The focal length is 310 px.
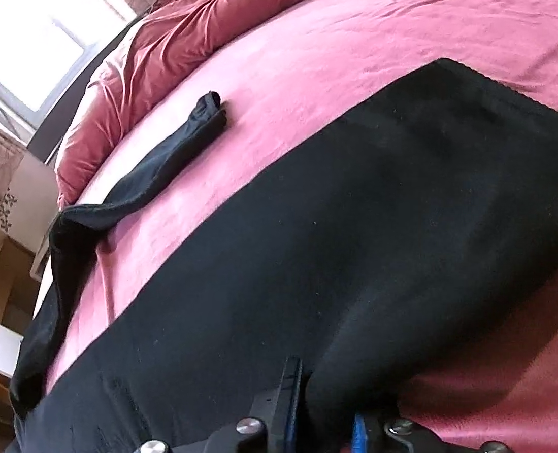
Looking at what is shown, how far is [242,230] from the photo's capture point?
0.178 m

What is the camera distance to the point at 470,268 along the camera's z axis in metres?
0.090

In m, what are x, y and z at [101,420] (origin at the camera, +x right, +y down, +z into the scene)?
(-0.134, 0.128, 0.167)

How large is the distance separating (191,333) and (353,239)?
10.0 cm

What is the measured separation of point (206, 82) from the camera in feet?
2.049

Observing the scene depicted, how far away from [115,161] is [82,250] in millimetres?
489

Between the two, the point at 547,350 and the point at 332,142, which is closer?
the point at 547,350

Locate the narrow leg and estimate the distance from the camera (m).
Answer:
[167, 158], 0.335 m

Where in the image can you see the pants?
[375, 244]

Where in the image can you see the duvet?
[223,10]

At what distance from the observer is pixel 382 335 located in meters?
0.092

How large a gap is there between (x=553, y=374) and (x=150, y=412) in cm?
19.9

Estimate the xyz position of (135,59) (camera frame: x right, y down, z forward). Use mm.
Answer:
(-508, -597, 898)

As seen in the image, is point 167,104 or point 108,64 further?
point 108,64

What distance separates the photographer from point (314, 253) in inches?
5.55

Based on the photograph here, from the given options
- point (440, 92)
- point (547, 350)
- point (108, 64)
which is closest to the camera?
point (547, 350)

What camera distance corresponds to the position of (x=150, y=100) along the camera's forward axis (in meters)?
0.902

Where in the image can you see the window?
[15, 26]

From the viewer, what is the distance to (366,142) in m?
0.159

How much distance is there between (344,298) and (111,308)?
0.243 m

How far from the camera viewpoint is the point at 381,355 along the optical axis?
8.9 cm
